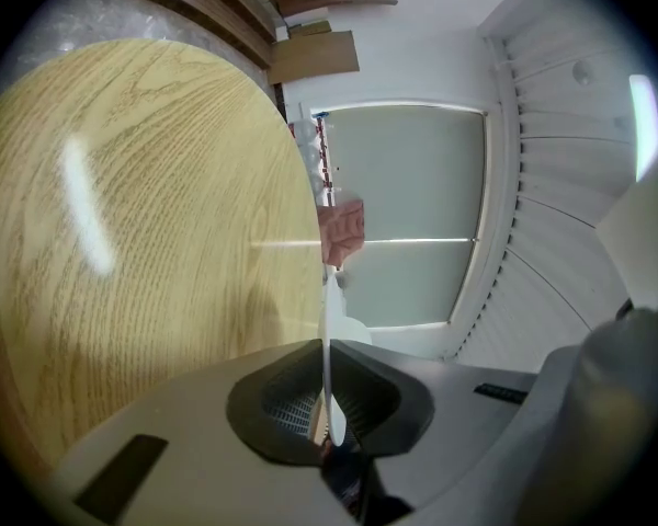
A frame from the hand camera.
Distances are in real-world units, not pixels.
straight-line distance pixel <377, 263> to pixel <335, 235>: 0.82 metres
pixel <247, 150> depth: 0.15 metres
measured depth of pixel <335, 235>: 1.96 metres
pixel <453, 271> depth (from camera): 2.22 metres
